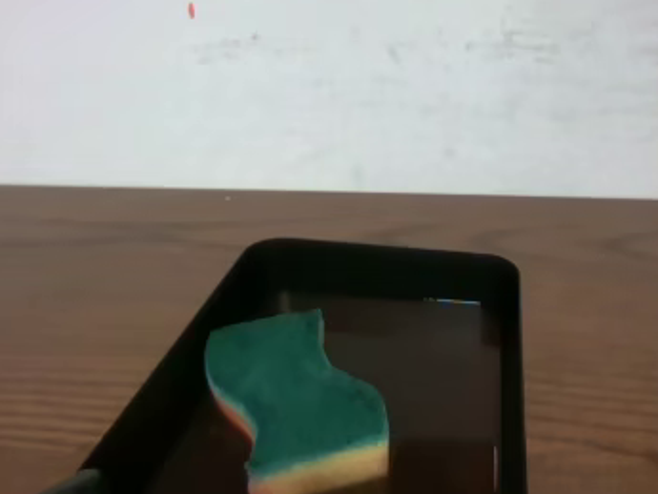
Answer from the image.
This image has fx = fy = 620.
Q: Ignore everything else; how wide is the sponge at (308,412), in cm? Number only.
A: 7.1
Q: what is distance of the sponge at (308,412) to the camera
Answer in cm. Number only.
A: 30.9
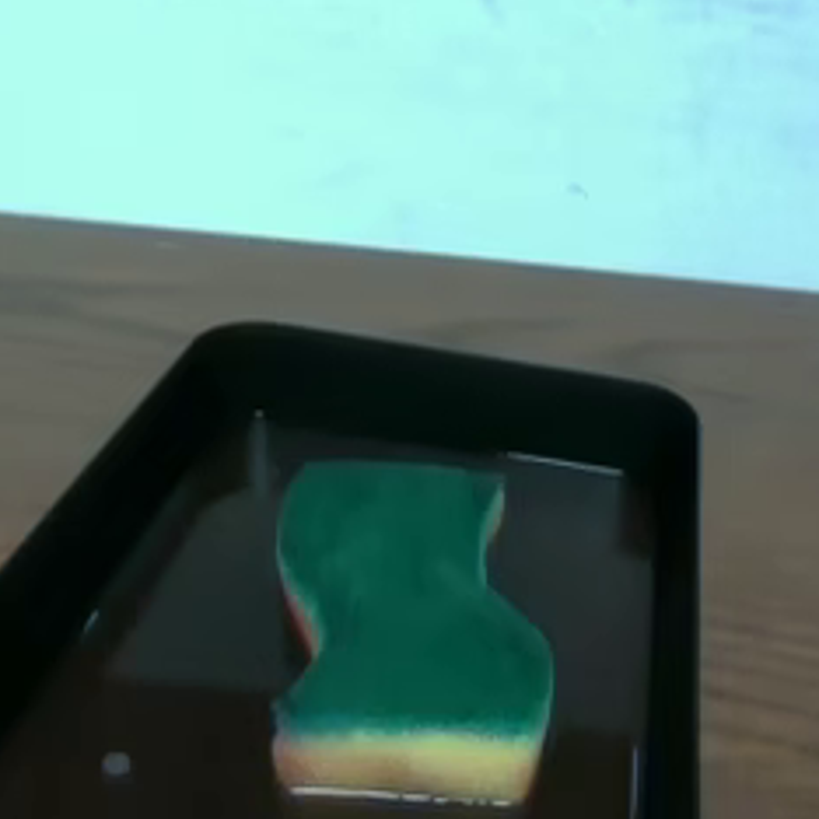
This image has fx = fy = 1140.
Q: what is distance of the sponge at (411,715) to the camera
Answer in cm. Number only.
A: 28.6
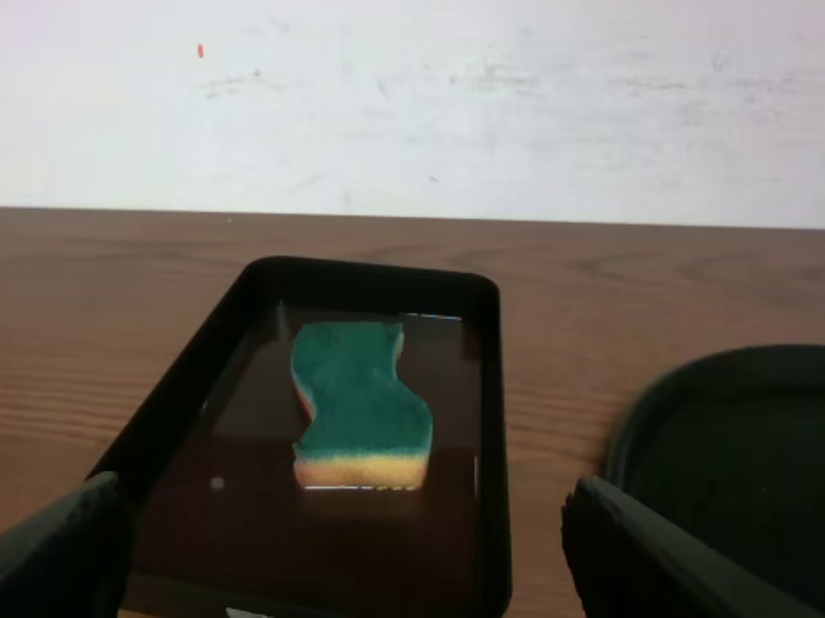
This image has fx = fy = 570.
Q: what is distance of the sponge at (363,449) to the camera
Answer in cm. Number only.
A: 28.6
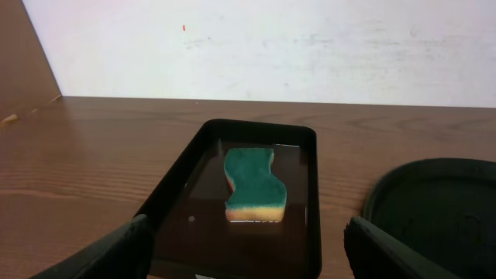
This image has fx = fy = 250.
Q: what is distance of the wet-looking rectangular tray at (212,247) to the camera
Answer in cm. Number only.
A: 27.1
